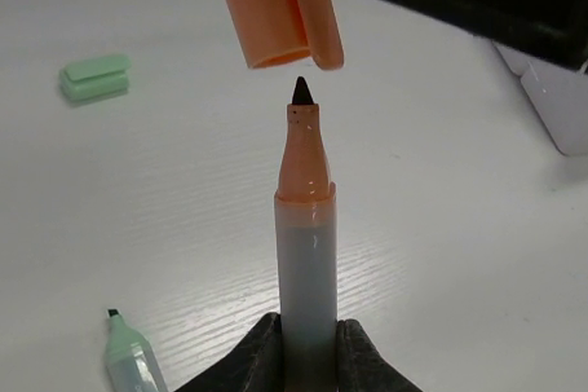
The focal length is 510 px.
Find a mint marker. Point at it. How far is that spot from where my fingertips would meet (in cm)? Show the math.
Where the fingertips would meet: pixel (311, 326), depth ≈ 14.9 cm
Mint marker: pixel (131, 364), depth ≈ 26.1 cm
Forward = object depth - fingertip depth = 26.1 - 14.9 = 11.2 cm
Right of the fingertips ≈ -9.8 cm
Down from the fingertips ≈ 3.2 cm
Distance = √(forward² + right² + down²) = √(11.2² + (-9.8)² + 3.2²) = 15.2 cm
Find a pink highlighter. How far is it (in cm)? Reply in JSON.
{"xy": [281, 8], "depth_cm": 9.9}
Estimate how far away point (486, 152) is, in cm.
41.9
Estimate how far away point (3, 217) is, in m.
0.286
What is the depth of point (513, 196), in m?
0.406
